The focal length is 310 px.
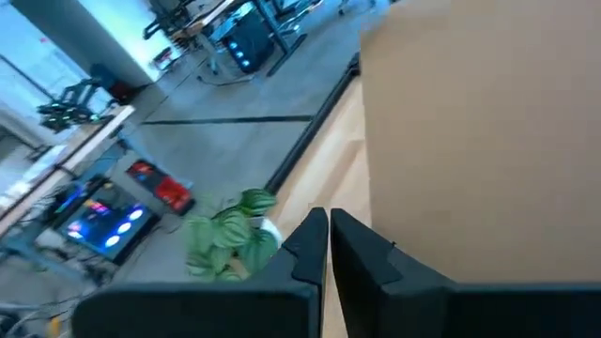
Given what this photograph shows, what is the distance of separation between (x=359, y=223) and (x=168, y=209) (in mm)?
2392

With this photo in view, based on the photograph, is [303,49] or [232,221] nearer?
[232,221]

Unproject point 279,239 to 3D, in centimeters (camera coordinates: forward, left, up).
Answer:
(43.8, 3.4, -9.8)

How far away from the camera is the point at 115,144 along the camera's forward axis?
6.861 feet

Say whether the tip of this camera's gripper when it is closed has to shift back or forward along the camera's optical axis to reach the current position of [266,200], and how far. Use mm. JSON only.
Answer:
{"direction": "forward", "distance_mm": 290}

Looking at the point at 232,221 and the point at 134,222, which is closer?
the point at 232,221

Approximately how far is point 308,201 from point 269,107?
6.183 feet

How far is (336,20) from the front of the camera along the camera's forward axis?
2.748 meters

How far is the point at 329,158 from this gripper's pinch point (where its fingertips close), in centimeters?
45.9

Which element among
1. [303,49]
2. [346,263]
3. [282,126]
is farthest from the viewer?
[303,49]

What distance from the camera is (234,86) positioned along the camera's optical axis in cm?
297.2

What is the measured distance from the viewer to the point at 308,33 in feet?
9.453

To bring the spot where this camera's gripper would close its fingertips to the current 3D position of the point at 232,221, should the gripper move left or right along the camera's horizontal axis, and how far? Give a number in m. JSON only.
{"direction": "left", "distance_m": 0.098}

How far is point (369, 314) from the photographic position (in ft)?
0.208

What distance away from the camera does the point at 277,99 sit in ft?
7.630

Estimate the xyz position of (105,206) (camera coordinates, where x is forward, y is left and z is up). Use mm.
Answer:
(2107, 1378, -242)

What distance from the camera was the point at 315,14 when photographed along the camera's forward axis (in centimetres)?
309.3

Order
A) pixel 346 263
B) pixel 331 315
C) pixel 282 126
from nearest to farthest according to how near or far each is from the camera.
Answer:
pixel 346 263
pixel 331 315
pixel 282 126

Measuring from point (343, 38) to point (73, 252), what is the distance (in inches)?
101.30

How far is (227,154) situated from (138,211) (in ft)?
2.517

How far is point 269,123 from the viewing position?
215.6cm

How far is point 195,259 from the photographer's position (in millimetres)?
423

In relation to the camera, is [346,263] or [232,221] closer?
[346,263]

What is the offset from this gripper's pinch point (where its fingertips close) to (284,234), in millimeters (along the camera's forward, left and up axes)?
(389, 41, -84)

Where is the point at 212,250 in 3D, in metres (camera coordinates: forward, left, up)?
(0.395, 0.117, -0.103)

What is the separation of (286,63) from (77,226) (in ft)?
6.629

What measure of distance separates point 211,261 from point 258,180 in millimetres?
1392
